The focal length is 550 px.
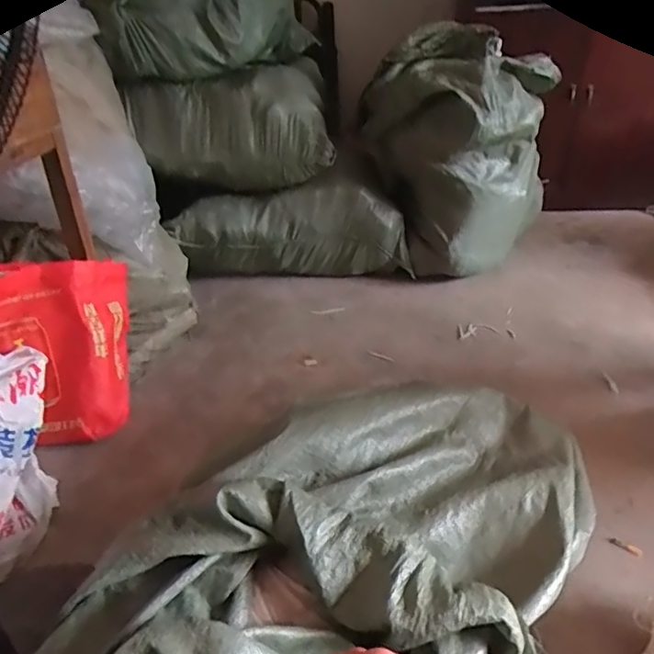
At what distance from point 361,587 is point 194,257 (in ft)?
3.949

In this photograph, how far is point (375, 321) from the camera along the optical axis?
63.98 inches

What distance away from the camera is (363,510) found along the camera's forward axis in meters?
0.864

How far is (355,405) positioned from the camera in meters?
0.980

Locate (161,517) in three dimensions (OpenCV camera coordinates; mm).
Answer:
(-249, 286, 828)

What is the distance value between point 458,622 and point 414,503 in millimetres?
250

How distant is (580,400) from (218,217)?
1.134m

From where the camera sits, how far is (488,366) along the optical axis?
1435mm

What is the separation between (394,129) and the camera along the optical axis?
1.664m

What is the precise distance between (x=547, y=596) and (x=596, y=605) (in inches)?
7.51

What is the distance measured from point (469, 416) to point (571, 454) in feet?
0.600

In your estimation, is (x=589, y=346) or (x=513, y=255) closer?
(x=589, y=346)

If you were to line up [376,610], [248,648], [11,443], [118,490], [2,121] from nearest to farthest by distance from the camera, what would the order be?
[2,121]
[248,648]
[376,610]
[11,443]
[118,490]

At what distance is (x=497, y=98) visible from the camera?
151.6cm

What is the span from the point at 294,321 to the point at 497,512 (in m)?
0.951

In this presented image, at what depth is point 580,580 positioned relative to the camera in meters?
0.934

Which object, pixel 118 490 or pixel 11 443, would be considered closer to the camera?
pixel 11 443

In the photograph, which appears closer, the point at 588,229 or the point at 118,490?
the point at 118,490

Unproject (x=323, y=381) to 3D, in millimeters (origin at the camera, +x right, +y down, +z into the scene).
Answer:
(-8, 138, 1392)

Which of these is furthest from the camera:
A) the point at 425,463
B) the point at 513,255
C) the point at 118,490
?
the point at 513,255

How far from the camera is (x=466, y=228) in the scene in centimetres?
172.7

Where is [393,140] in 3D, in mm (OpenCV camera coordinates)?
(199, -558, 1648)

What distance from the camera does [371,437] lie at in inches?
37.28
